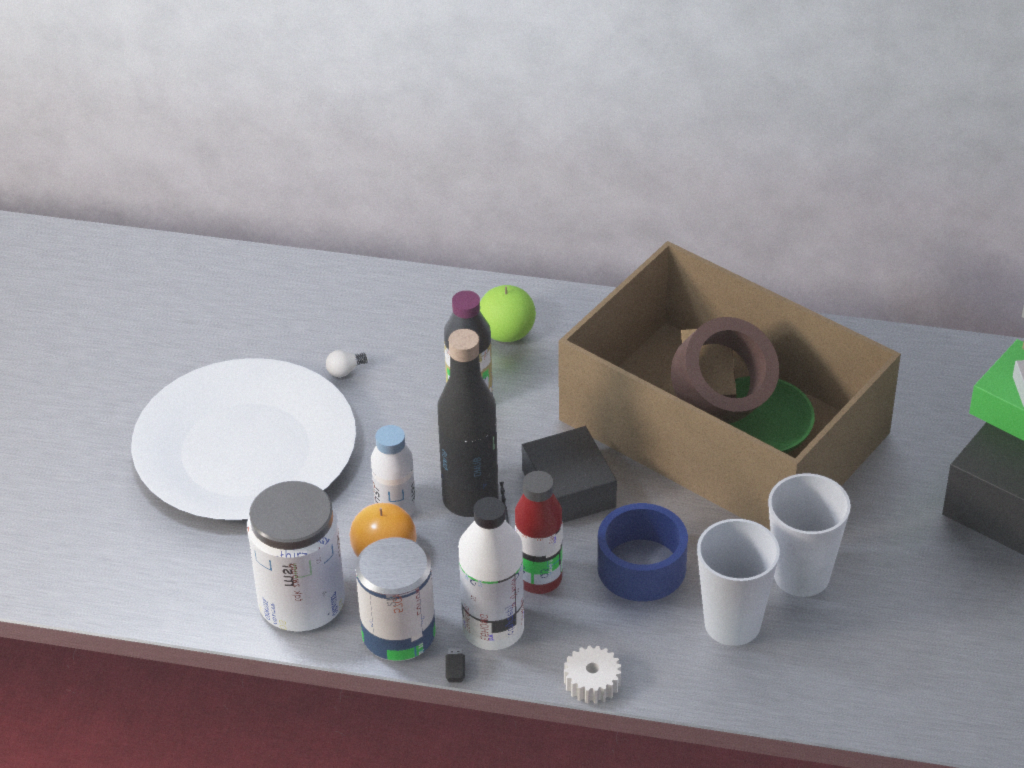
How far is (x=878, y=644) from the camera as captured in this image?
7.805 ft

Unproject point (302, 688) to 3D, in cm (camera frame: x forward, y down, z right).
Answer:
(311.2, 39.8, -27.4)

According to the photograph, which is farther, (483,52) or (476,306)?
(483,52)

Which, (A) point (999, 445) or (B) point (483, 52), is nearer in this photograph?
(A) point (999, 445)

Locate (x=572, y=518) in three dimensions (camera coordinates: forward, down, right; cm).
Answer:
(250.1, 14.1, 6.4)

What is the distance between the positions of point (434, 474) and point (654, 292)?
329 mm

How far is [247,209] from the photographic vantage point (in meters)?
3.071

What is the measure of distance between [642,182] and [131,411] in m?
0.699

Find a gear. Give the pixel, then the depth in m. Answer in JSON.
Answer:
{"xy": [592, 674], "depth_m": 2.332}

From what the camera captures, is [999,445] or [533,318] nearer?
[999,445]

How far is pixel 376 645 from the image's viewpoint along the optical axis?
236.1 cm

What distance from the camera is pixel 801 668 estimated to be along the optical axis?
235.9cm

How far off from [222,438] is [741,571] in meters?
0.597

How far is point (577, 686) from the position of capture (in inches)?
91.65

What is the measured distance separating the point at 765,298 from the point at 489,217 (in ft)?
1.735

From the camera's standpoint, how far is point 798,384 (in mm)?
2627

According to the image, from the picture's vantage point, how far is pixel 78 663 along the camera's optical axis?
3.148 m

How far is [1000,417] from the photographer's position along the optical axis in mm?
2469
